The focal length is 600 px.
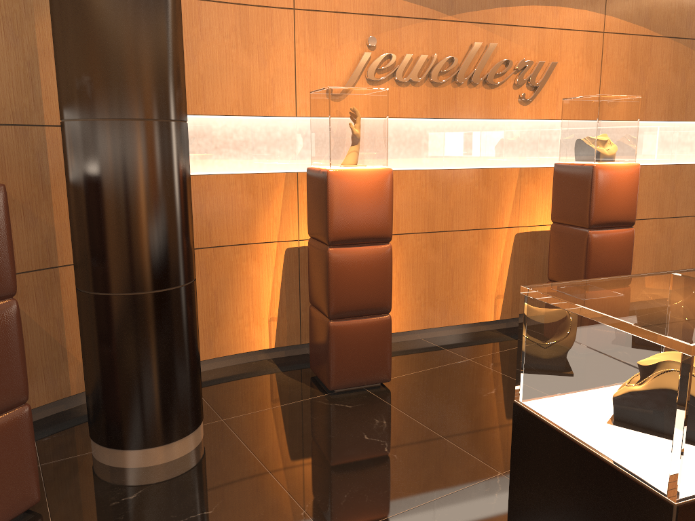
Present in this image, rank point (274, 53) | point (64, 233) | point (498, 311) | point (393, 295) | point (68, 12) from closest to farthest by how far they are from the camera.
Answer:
point (68, 12)
point (64, 233)
point (274, 53)
point (393, 295)
point (498, 311)

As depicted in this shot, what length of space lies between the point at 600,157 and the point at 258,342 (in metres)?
2.93

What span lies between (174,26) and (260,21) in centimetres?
139

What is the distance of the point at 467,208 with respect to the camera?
5.07m

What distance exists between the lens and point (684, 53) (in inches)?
220

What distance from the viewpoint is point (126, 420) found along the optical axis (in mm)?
3080

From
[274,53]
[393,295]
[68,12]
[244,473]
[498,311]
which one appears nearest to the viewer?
[68,12]

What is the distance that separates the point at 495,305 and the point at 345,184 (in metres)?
2.23

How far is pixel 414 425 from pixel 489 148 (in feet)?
8.30

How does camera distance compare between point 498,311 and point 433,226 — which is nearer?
point 433,226

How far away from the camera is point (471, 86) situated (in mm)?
4874

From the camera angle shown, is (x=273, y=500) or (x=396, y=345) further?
(x=396, y=345)

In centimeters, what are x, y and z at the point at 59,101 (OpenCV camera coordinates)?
(-139, -77, 291)

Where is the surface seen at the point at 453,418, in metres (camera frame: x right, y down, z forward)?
(0.65, 0.97, 3.68)

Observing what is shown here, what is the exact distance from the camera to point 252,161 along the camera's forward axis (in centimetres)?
435

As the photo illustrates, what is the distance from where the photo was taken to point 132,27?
9.05ft

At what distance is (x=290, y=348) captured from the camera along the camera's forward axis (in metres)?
4.78

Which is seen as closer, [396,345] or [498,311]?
[396,345]

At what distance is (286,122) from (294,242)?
89 cm

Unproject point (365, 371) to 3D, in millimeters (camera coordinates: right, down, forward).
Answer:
(121, 748, 4059)

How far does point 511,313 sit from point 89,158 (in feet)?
12.6

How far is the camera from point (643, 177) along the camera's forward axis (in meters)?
5.67

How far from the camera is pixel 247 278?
14.7 ft
